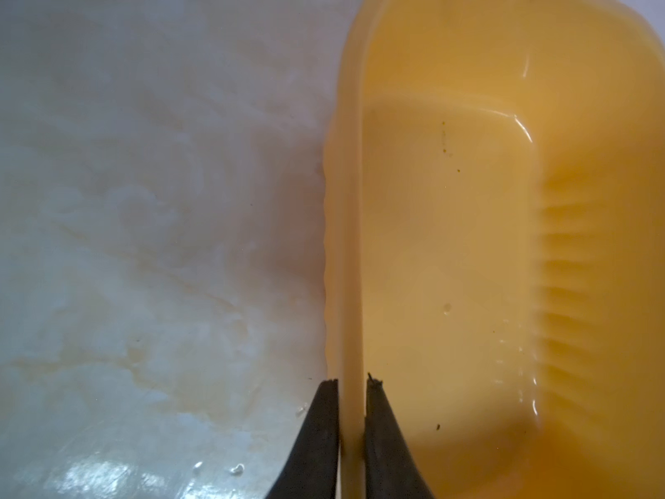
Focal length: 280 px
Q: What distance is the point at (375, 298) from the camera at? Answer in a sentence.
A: Looking through the camera, the point at (375, 298) is about 5.6 inches away.
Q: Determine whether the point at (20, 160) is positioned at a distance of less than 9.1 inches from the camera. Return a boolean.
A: True
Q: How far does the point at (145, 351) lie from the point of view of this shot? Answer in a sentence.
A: The picture puts the point at (145, 351) at a depth of 4.5 inches.
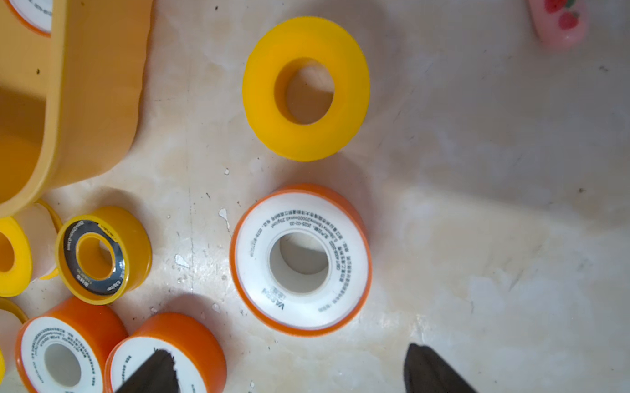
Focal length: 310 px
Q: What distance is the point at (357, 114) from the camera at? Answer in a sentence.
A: Looking through the camera, the point at (357, 114) is about 5.4 inches away.
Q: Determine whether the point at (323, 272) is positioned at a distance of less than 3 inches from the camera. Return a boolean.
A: False
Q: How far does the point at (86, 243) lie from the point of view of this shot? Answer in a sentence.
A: The picture puts the point at (86, 243) at a depth of 7.2 inches.
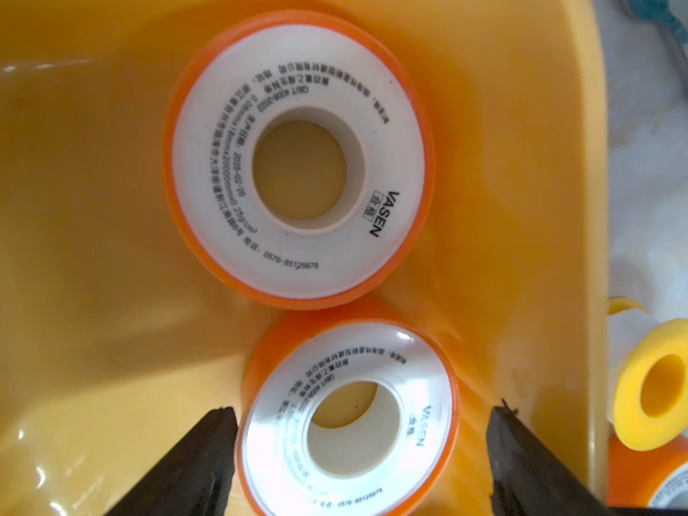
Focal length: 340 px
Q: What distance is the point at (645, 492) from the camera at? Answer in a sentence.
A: Looking through the camera, the point at (645, 492) is about 6.1 inches away.
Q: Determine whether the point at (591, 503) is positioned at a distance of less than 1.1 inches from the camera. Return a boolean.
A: False
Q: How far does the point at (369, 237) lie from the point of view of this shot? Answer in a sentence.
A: The picture puts the point at (369, 237) at a depth of 3.8 inches.
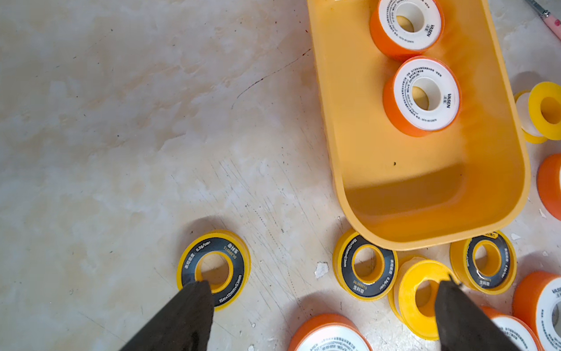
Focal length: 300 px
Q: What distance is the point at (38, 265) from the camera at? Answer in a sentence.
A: Looking through the camera, the point at (38, 265) is about 10.3 inches away.
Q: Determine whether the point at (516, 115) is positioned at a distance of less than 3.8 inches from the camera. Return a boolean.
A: False
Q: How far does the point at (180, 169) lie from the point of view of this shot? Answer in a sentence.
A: The picture puts the point at (180, 169) at a depth of 10.6 inches.
